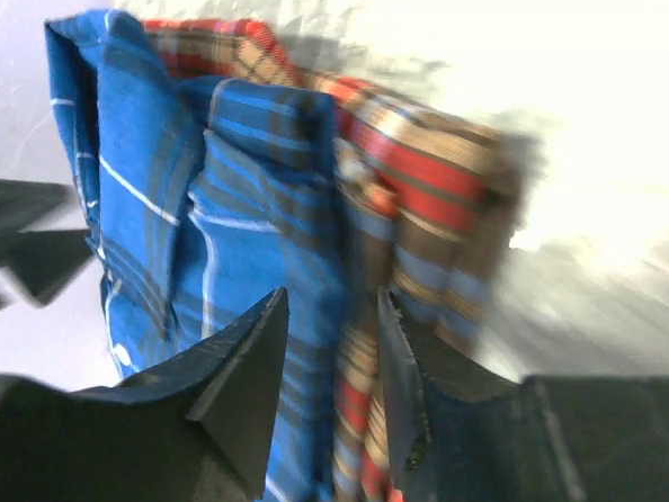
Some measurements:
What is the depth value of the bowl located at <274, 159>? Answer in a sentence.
I'd need a view that shows the bowl, and this one doesn't.
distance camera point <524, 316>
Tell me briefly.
Looks like 0.134 m.
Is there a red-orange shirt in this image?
yes
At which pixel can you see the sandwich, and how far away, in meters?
This image doesn't seem to have a sandwich in it.
